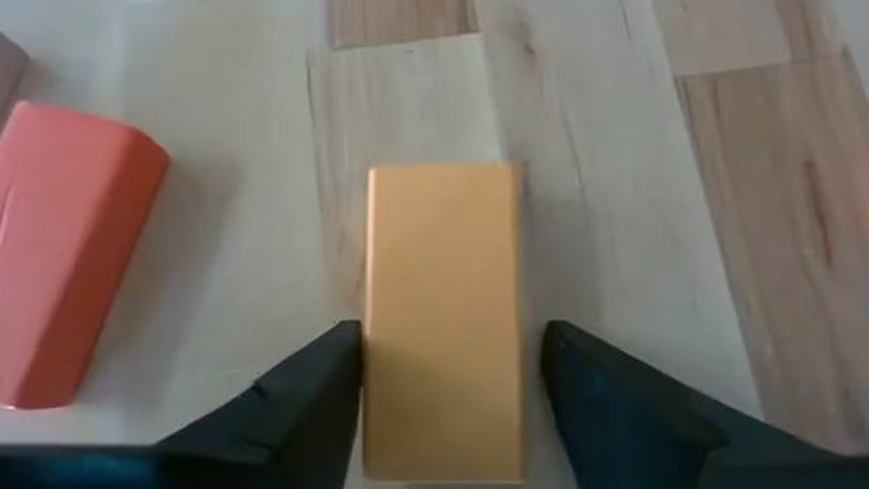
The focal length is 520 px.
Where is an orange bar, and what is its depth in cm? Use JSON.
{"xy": [441, 430], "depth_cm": 9.1}
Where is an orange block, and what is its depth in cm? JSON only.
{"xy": [18, 301], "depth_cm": 10.1}
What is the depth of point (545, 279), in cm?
11.2
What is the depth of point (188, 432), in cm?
6.2
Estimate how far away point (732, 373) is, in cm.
10.7
